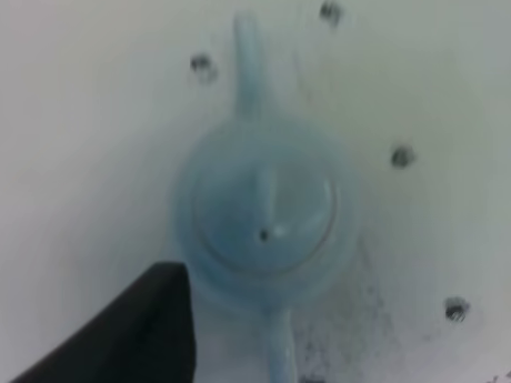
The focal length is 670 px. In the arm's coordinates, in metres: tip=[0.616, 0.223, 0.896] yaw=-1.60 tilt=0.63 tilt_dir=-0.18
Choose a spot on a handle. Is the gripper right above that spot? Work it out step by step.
Handle: at (278, 333)
Where the gripper would land: (312, 278)
Gap right in the picture ≈ -0.014 m
Gap up in the picture ≈ -0.023 m
Picture right, in the arm's axes = (cos(yaw), sin(yaw)) = (cos(-1.60), sin(-1.60)) = (-0.029, -1.000)
Picture up, in the arm's axes = (-sin(yaw), cos(yaw)) = (1.000, -0.029)
Move = gap right · picture right + gap up · picture up = -0.014 · (-0.029, -1.000) + (-0.023) · (1.000, -0.029) = (-0.023, 0.015) m
New position = tip + move = (0.616, 0.223) + (-0.023, 0.015) = (0.593, 0.238) m
Distance to move = √((-0.023)² + 0.015²) = 0.027 m
Lined up (within 0.02 m)? 0.027 ≥ 0.02, so no
